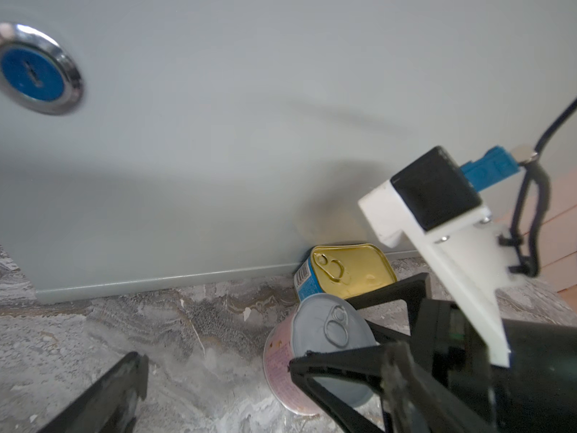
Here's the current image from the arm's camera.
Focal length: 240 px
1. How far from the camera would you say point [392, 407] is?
roughly 9.1 centimetres
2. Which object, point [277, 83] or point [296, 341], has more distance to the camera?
point [296, 341]
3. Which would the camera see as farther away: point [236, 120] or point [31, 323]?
point [31, 323]
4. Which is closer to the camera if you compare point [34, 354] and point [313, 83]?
point [313, 83]
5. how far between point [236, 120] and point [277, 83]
roughly 2.4 centimetres
